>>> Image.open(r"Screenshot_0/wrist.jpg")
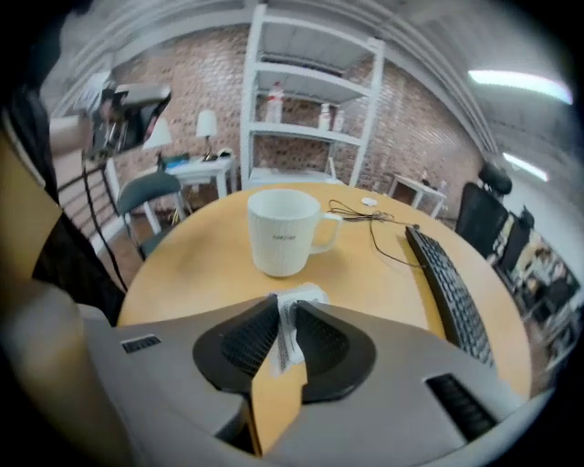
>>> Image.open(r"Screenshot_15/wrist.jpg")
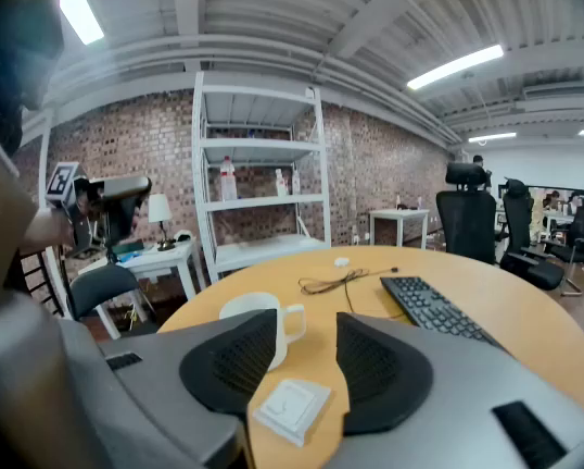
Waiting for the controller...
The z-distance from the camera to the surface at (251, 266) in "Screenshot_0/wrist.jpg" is 18.9 centimetres.
